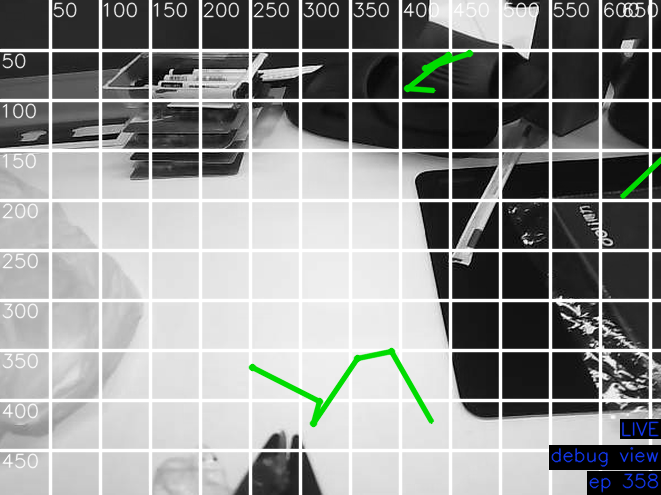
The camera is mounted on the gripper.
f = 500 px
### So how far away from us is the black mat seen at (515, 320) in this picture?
393 mm.

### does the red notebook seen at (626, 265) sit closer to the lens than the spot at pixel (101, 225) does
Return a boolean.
True

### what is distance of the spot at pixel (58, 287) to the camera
474 mm.

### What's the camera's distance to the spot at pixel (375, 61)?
594 mm.

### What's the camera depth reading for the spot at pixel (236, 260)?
480 mm.

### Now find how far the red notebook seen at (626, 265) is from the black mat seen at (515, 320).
113 mm.

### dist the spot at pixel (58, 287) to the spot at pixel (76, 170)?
212 mm.

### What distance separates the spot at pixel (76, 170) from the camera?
629 mm.

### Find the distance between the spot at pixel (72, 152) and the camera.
663 mm.

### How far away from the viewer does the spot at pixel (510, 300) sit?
409 mm.

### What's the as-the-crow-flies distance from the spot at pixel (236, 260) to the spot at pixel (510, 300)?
247 mm.

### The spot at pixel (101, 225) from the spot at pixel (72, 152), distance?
183 mm.

